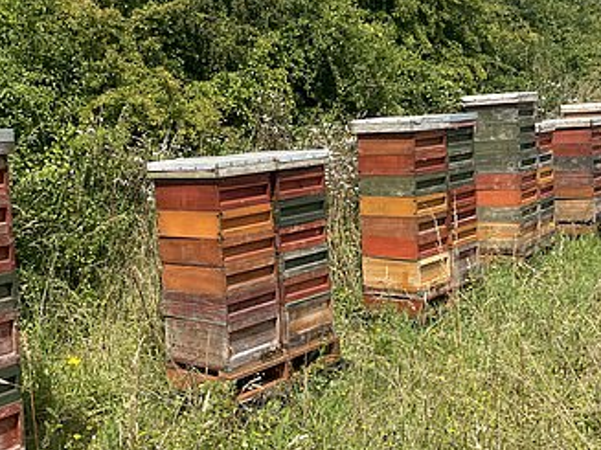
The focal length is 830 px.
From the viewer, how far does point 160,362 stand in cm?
514

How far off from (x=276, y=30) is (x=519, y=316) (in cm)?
609

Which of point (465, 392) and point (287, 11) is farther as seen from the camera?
point (287, 11)

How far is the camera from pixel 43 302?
17.9ft

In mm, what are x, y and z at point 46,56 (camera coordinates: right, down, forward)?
(-2364, -1584, 7498)

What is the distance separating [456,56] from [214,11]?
5.67 m

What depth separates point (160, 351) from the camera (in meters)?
5.30

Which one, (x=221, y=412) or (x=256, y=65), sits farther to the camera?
(x=256, y=65)

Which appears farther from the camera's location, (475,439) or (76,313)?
(76,313)

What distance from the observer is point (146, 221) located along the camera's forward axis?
6661 millimetres

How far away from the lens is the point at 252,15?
417 inches

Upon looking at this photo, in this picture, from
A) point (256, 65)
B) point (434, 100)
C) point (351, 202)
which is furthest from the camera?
point (434, 100)

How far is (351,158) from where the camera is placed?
8.79 meters

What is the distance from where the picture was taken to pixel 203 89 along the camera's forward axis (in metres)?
9.14

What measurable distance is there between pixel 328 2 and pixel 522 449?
908 centimetres

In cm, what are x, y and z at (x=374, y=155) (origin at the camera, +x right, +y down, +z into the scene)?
(53, -52, 626)

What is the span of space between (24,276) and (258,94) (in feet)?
15.1

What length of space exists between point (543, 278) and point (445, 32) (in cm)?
869

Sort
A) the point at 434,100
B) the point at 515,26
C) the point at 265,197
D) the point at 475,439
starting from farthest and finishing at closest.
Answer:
the point at 515,26 → the point at 434,100 → the point at 265,197 → the point at 475,439

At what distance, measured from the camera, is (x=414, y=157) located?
607 centimetres

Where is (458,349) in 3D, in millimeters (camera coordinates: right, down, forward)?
(824, 662, 4514)

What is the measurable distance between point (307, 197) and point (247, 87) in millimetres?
4723

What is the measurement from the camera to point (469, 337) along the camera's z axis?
547cm
